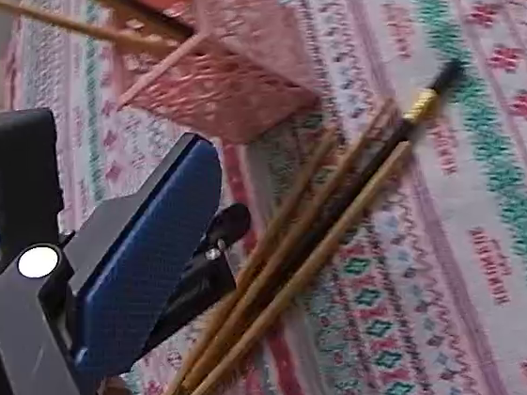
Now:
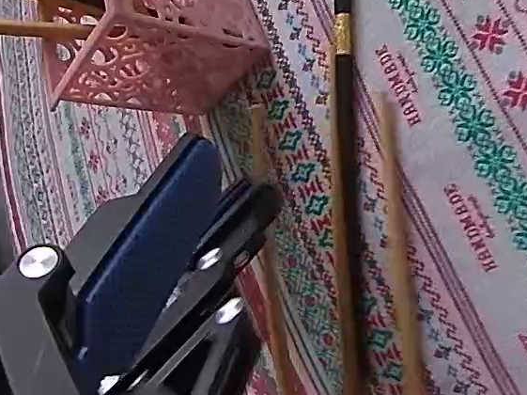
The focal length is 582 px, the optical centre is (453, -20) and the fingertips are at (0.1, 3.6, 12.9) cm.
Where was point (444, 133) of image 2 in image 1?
[476, 183]
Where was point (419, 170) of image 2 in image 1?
[449, 213]
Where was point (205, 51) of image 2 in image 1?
[263, 87]
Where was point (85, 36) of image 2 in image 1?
[158, 51]
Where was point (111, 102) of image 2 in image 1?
[170, 114]
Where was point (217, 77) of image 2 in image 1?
[267, 112]
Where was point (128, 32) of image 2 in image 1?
[208, 56]
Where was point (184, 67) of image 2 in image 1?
[241, 98]
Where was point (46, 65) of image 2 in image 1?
[116, 70]
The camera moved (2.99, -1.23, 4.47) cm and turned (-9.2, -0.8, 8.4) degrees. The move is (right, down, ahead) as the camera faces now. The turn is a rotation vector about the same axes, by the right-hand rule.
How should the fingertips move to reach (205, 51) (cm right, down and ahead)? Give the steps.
Match in image 1: (263, 87)
Lens distortion: too large to triangulate
Estimated depth ~ 26.2 cm
Right of the camera ~ -12.0 cm
Down from the camera ~ 3.5 cm
From the fingertips = (right, down, depth) - fingertips = (-12.0, 3.5, 26.2) - (0.1, 3.6, 12.9) = (-12.1, -0.1, 13.3) cm
Between the fingers? no
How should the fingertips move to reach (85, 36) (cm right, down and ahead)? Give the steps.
Match in image 1: (158, 51)
Lens distortion: too large to triangulate
Estimated depth ~ 25.3 cm
Right of the camera ~ -18.9 cm
Down from the camera ~ 2.9 cm
From the fingertips = (right, down, depth) - fingertips = (-18.9, 2.9, 25.3) - (0.1, 3.6, 12.9) = (-19.0, -0.7, 12.4) cm
Between the fingers? no
